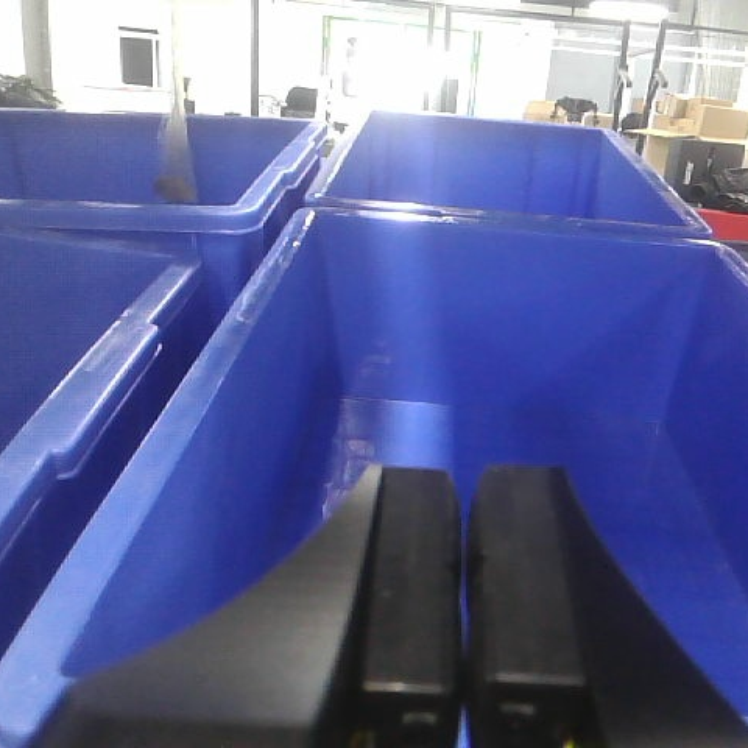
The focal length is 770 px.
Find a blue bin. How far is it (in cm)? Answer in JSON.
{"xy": [435, 164], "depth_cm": 106.3}
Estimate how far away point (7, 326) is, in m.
0.523
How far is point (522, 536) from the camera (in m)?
0.094
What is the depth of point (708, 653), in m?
0.452
